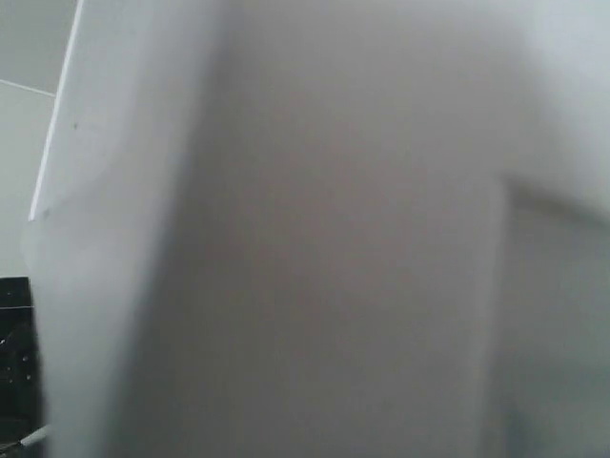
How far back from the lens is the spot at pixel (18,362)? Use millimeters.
The spot at pixel (18,362) sits about 289 mm away.

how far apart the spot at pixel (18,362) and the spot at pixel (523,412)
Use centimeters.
That's roughly 31.7 cm.

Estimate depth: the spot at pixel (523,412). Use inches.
2.0 in or so.

